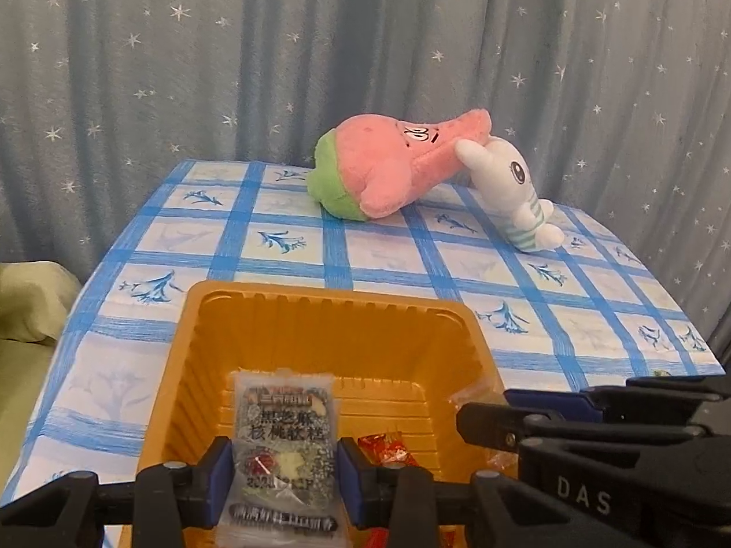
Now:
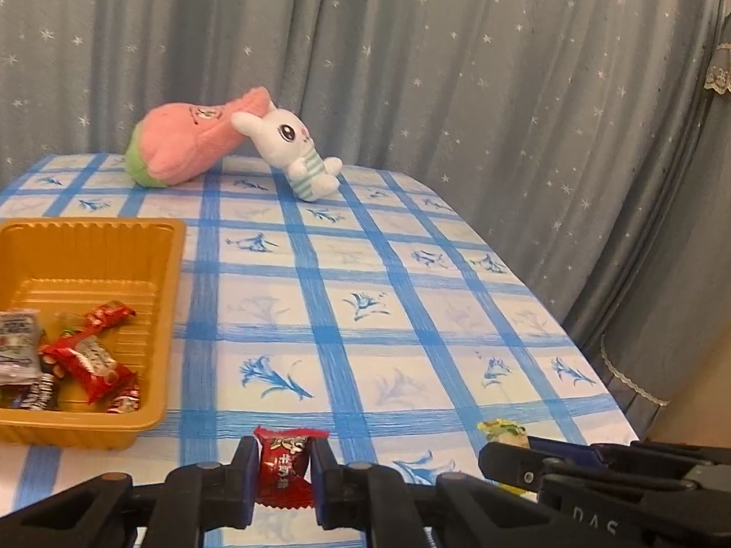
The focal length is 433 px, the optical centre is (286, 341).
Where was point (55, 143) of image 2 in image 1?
[191, 144]
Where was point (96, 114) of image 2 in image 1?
[244, 113]
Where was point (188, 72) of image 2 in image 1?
[354, 72]
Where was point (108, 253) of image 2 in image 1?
[363, 342]
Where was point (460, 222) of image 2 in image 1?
[653, 281]
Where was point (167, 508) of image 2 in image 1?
on the gripper
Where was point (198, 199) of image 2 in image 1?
[411, 241]
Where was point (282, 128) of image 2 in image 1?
[513, 165]
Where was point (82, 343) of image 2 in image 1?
hidden
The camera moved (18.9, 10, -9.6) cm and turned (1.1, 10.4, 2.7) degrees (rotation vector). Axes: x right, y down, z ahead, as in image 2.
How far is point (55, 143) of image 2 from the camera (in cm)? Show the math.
Same point in image 1: (191, 144)
Lens distortion: too large to triangulate
Depth ≈ 76.7 cm
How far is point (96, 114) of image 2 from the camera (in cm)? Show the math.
Same point in image 1: (244, 113)
Lens distortion: too large to triangulate
Depth ≈ 75.0 cm
